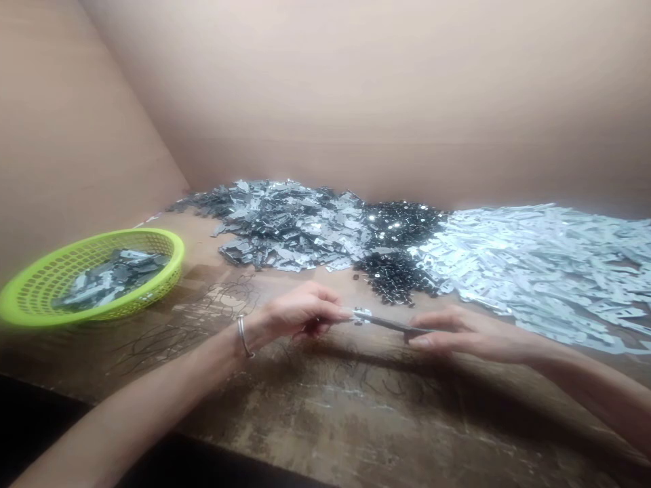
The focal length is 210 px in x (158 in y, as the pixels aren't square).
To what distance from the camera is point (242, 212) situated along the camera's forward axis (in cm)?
49.1

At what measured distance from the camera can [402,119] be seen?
0.407 m

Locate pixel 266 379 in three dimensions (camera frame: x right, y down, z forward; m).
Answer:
(-0.072, 0.216, 0.254)

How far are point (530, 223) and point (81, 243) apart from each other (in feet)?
2.906

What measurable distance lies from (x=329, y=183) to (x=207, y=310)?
46.1cm

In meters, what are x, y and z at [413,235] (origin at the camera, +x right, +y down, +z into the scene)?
(0.185, -0.023, 0.469)

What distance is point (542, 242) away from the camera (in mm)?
446

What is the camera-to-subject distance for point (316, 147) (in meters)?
0.479

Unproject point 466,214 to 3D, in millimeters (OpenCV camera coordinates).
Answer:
(349, -99, 557)

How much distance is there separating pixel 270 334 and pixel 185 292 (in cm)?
23.1

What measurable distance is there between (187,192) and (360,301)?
2.166 feet

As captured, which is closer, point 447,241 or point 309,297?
point 309,297

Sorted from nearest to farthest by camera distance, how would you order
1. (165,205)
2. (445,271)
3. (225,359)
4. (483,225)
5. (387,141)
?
(225,359), (445,271), (387,141), (483,225), (165,205)

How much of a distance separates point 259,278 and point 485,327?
32.0cm

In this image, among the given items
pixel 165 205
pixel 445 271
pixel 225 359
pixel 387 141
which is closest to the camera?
pixel 225 359

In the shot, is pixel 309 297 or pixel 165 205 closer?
pixel 309 297

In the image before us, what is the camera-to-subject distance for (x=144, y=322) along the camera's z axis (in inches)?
12.12

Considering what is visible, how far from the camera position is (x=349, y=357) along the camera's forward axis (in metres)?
0.278

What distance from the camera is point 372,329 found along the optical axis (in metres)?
0.310

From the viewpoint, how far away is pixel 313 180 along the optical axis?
0.558 metres

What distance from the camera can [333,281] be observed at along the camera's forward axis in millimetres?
382

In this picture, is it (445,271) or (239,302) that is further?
(445,271)

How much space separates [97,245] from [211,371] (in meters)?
0.381
